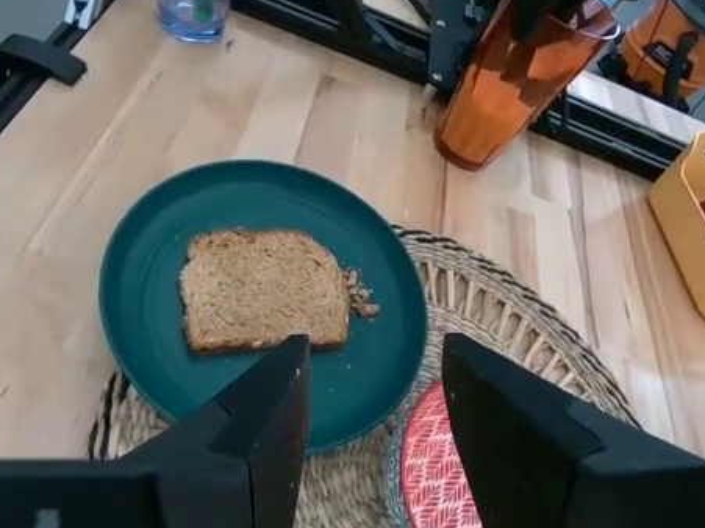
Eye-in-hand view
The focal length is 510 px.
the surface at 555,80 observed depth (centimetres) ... 40.3
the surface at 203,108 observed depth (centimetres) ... 41.1
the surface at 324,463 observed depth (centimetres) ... 28.6
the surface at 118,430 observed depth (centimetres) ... 25.8
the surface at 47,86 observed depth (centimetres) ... 36.7
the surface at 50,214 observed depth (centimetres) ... 31.3
